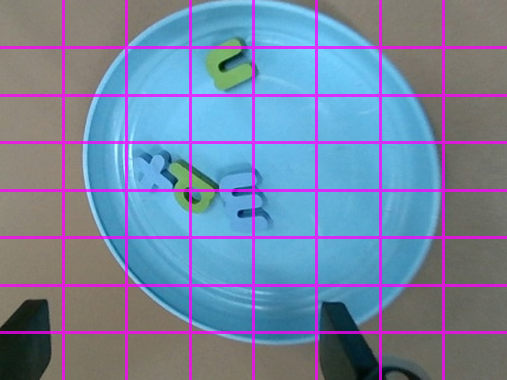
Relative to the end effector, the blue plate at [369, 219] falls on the right.
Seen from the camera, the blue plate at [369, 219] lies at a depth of 25.2cm.
